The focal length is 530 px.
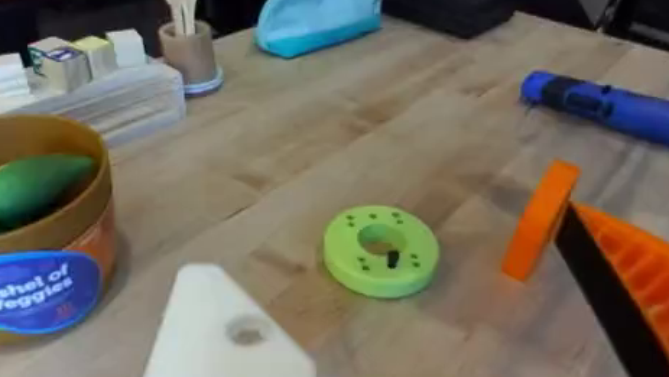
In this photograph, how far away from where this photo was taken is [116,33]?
0.538 meters

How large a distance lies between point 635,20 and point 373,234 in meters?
1.551

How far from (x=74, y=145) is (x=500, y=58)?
611 millimetres

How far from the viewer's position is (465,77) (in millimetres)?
710

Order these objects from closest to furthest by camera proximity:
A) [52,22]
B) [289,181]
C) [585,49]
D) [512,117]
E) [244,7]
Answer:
[289,181]
[512,117]
[585,49]
[244,7]
[52,22]

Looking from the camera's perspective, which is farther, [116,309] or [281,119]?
[281,119]

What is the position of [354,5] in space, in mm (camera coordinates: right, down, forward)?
(29, -265, 769)

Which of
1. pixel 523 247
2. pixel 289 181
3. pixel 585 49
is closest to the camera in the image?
pixel 523 247

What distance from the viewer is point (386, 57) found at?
0.751m

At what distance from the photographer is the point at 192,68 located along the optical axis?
59.6 centimetres

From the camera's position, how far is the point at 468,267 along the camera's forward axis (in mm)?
416

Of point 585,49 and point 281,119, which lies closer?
point 281,119

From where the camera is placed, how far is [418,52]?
769 millimetres

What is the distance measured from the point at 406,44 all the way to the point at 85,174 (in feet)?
1.844

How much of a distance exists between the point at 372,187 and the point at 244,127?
0.530ft

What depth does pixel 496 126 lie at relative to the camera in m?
0.608

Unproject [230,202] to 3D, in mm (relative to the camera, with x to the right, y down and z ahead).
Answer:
(-92, 13, 458)

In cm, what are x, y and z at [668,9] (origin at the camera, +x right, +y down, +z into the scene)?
(93.1, -50.0, 152.3)

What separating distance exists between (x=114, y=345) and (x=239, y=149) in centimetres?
24.7

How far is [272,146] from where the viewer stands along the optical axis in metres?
0.538

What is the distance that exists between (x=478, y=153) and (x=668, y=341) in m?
0.448

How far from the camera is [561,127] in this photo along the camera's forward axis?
0.616 m
